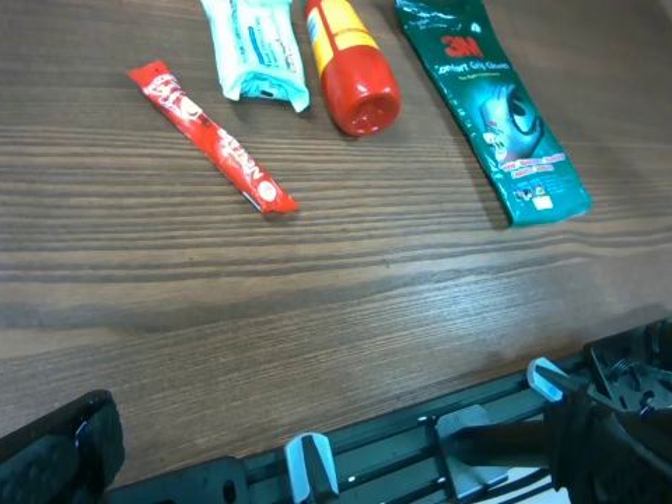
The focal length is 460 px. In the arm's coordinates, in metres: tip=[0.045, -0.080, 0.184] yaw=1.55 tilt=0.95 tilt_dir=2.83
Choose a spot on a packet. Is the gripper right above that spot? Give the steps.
Packet: pixel (256, 48)
Spot straight below the gripper: (205, 445)
Error right in the image ~ -0.004 m
Error up in the image ~ 0.287 m
Image right, in the arm's axes = (cos(yaw), sin(yaw)) = (cos(1.55), sin(1.55)) = (0.021, 1.000)
Image up, in the arm's axes = (-sin(yaw), cos(yaw)) = (-1.000, 0.021)
Move = error right * image right + error up * image up = -0.004 * (0.021, 1.000) + 0.287 * (-1.000, 0.021) = (-0.287, 0.002) m
Goal = tip + move = (0.045, -0.080) + (-0.287, 0.002) = (-0.242, -0.078) m
Distance to move = sqrt((-0.287)**2 + 0.002**2) = 0.287 m
Lined up (within 0.02 m)? 0.287 >= 0.02, so no
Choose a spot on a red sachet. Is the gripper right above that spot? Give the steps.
Red sachet: pixel (219, 146)
Spot straight below the gripper: (205, 445)
Error right in the image ~ -0.019 m, ignoring height (the point only appears right of the landing spot because of the viewpoint)
Error up in the image ~ 0.200 m
Image right, in the arm's axes = (cos(yaw), sin(yaw)) = (cos(1.55), sin(1.55)) = (0.021, 1.000)
Image up, in the arm's axes = (-sin(yaw), cos(yaw)) = (-1.000, 0.021)
Move = error right * image right + error up * image up = -0.019 * (0.021, 1.000) + 0.200 * (-1.000, 0.021) = (-0.200, -0.015) m
Goal = tip + move = (0.045, -0.080) + (-0.200, -0.015) = (-0.155, -0.095) m
Distance to move = sqrt((-0.200)**2 + (-0.015)**2) = 0.201 m
Lined up (within 0.02 m)? 0.201 >= 0.02, so no
